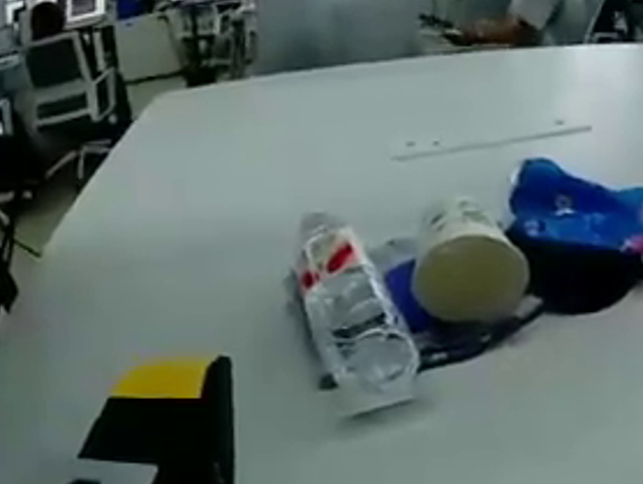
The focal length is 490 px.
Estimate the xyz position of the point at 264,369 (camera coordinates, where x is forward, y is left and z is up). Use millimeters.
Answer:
(333, 43, -87)

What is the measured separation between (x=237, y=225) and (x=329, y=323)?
0.228 metres

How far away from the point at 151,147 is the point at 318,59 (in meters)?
0.626

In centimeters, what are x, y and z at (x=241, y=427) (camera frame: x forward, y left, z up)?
(29.1, 5.6, -11.5)

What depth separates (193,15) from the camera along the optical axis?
137.68 inches

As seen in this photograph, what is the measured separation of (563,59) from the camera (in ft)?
3.236

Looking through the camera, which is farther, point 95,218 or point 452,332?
point 95,218

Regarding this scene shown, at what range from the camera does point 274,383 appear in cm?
32.1

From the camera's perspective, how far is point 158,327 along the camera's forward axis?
0.385 metres

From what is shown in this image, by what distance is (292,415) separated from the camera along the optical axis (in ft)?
0.964

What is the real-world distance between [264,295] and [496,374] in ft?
0.639

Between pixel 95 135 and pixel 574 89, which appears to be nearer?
pixel 574 89

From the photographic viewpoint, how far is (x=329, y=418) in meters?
0.288

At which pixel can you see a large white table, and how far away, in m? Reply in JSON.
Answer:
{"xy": [621, 140], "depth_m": 0.559}

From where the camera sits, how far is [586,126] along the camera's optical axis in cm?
61.9

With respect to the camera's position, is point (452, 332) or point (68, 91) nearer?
point (452, 332)

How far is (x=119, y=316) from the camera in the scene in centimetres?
40.3

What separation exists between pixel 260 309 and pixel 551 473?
244 millimetres
